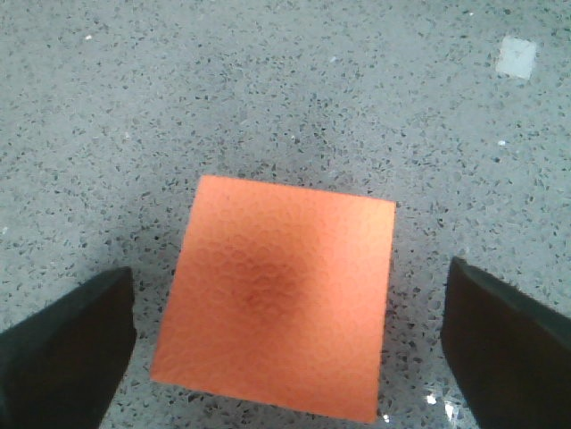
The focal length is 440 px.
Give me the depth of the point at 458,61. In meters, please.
0.213 meters.
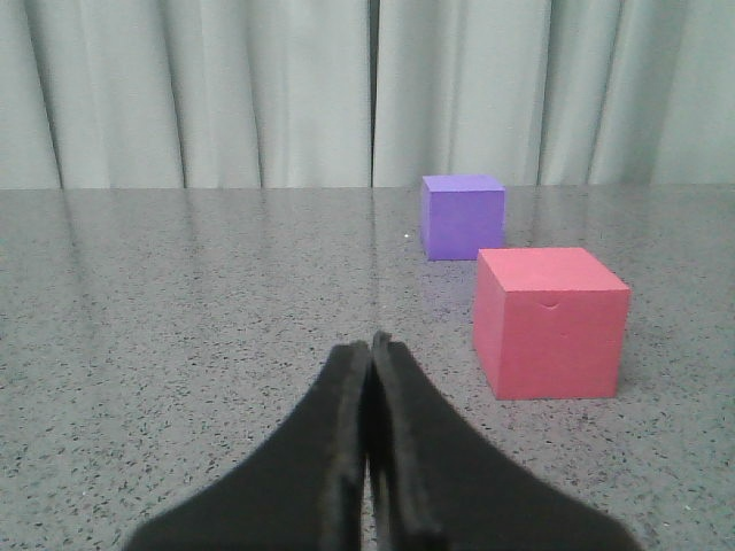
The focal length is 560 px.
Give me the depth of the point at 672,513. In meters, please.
0.215 meters.
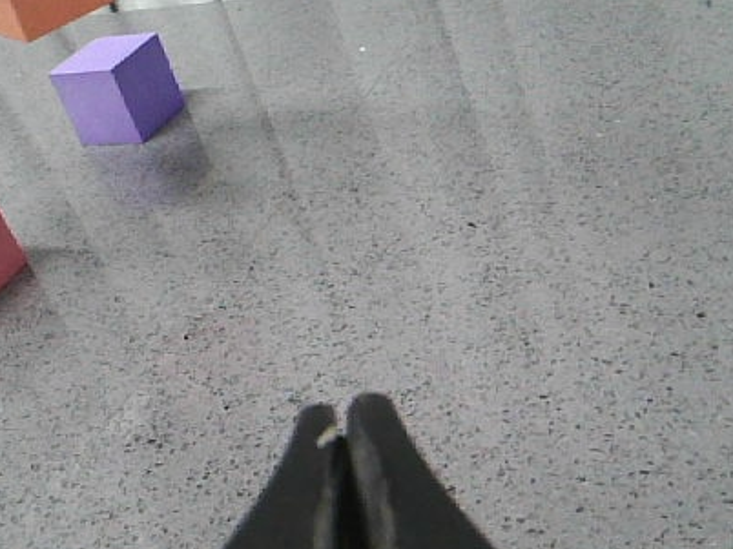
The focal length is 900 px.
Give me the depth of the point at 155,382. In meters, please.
0.416 meters.
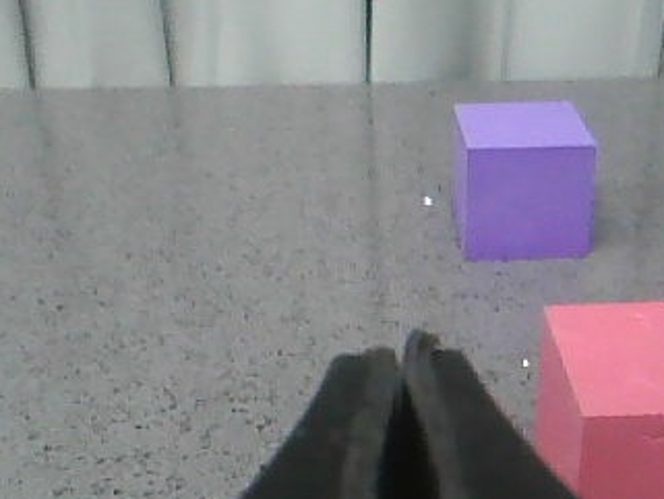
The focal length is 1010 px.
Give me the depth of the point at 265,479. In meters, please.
0.089 meters.
